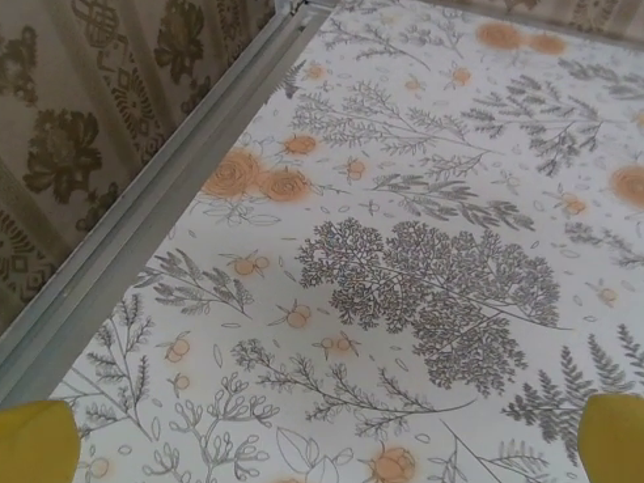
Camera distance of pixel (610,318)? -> 29.0 centimetres from the camera.
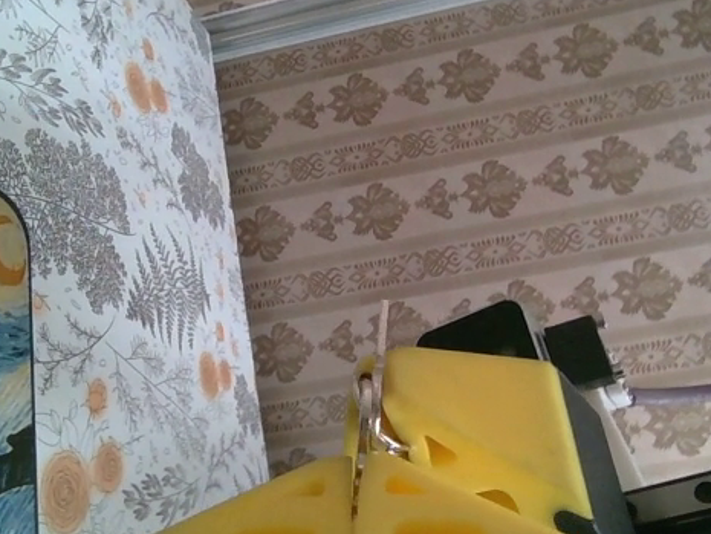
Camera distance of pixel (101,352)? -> 33.7 centimetres from the camera.
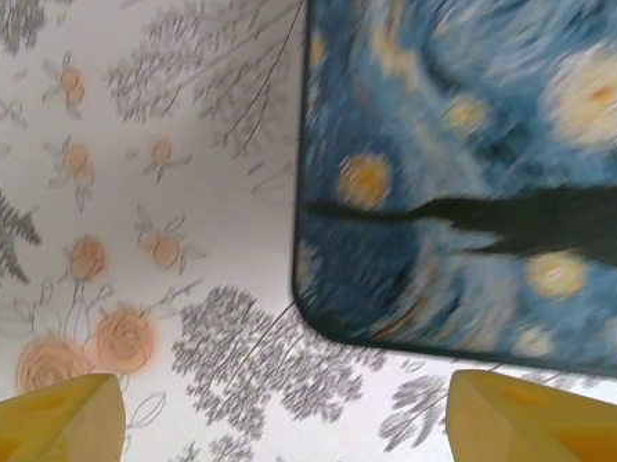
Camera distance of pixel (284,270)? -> 21.3 centimetres from the camera.
